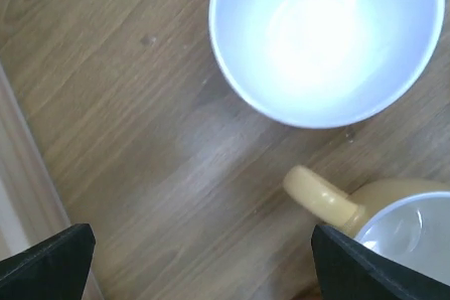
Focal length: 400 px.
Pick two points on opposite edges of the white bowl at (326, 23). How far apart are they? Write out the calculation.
True size ≈ 11.6 cm
Edge pixels: (209, 31), (440, 31)
Size in the image = 440 - 209 = 231 px
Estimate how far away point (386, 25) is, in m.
0.224
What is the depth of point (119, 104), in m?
0.286
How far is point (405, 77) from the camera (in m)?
0.201
